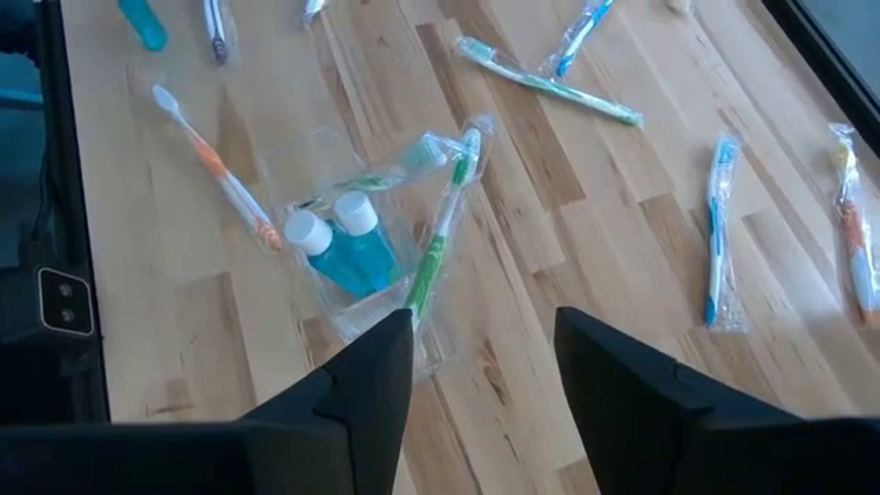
**Question:** Check the distance from my fingertips to the green toothbrush located at (x=469, y=158).
A. 5.0 in
B. 8.1 in
**Answer:** A. 5.0 in

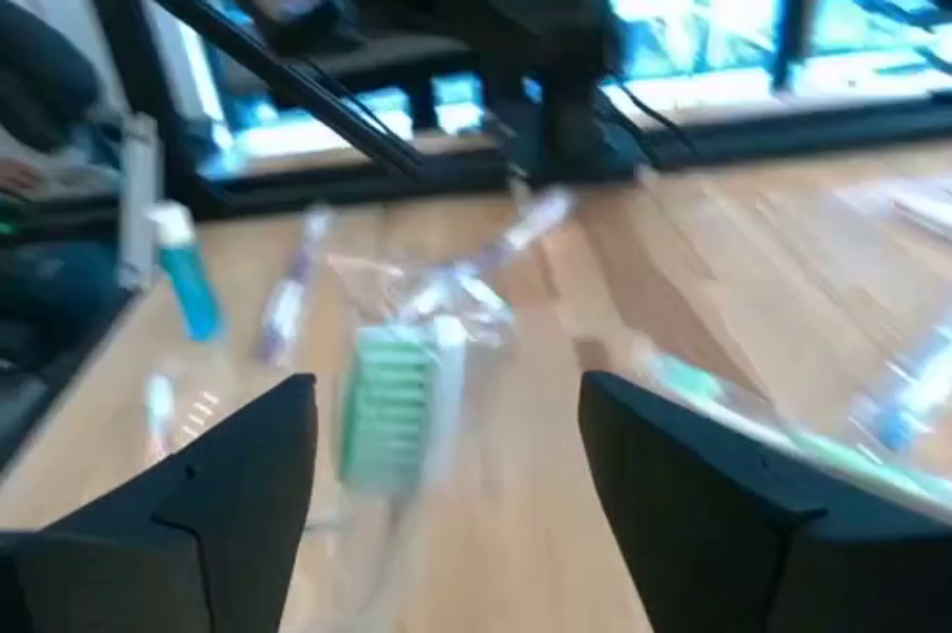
**Question:** Check the distance from my fingertips to the toothbrush located at (x=283, y=315).
A. 1.6 in
B. 3.3 in
C. 6.6 in
D. 13.3 in
**Answer:** D. 13.3 in

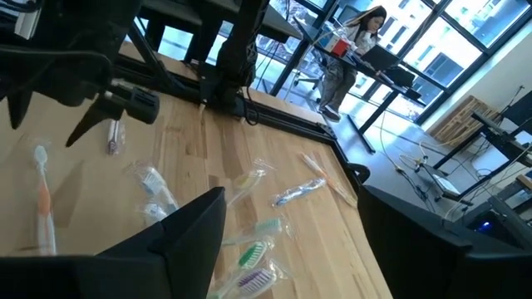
**Question:** Check the distance from my fingertips to the toothbrush located at (x=45, y=223).
A. 7.2 in
B. 13.6 in
**Answer:** B. 13.6 in

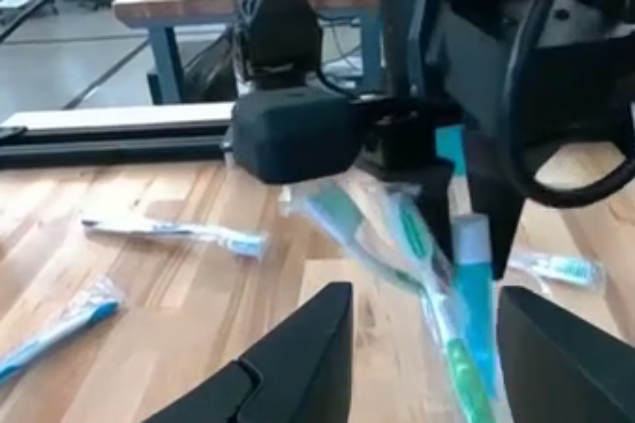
**Question:** Check the distance from my fingertips to the white cap located at (x=470, y=226).
A. 6.5 in
B. 3.7 in
**Answer:** A. 6.5 in

